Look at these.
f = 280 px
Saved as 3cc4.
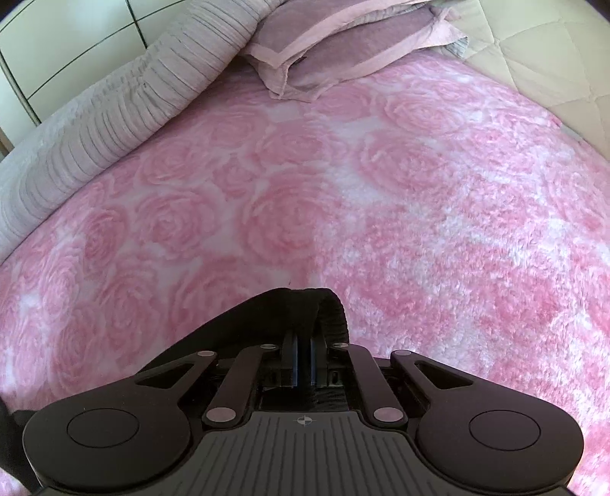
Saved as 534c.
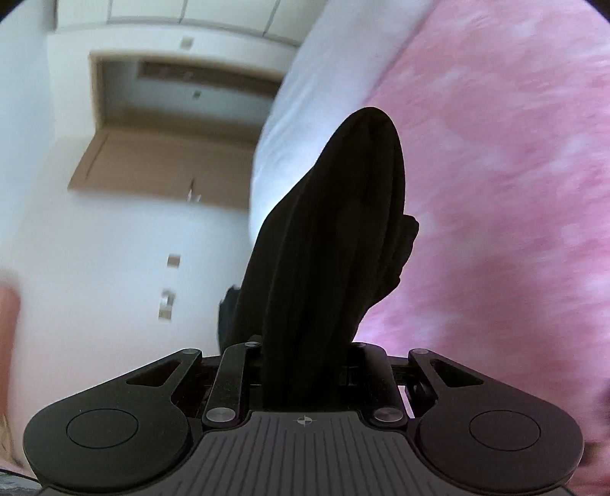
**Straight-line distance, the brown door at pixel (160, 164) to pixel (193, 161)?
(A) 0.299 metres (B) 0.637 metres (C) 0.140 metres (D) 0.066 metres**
(A)

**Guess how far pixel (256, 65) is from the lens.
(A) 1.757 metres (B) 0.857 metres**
(A)

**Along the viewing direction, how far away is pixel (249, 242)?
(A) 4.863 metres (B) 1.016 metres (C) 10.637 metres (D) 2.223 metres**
(D)

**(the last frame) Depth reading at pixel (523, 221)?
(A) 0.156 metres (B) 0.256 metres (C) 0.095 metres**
(B)

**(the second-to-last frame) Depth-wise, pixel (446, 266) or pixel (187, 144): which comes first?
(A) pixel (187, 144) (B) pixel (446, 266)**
(B)

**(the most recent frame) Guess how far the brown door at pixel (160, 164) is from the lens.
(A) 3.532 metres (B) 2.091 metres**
(B)

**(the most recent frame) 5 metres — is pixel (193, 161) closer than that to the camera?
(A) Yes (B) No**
(A)

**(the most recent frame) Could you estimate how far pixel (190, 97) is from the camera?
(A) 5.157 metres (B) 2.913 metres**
(B)

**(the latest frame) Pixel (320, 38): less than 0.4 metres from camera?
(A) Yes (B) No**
(B)

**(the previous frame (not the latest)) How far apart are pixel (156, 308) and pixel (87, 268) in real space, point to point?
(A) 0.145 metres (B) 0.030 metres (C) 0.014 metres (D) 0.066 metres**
(A)

